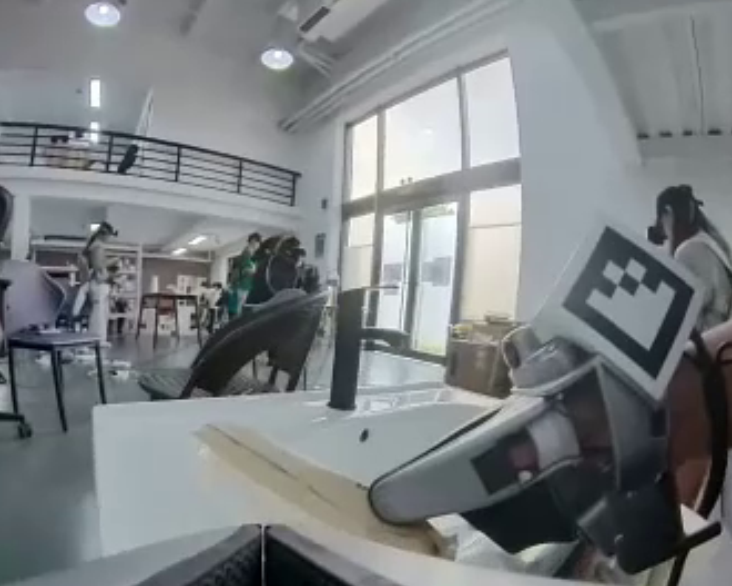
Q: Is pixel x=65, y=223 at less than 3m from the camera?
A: No
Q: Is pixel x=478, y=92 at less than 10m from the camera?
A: Yes
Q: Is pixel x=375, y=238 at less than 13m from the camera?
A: Yes
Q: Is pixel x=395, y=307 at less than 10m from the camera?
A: Yes
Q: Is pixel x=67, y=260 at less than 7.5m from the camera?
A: Yes
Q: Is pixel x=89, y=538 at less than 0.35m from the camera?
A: No
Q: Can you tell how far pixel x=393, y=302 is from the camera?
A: Approx. 5.65m
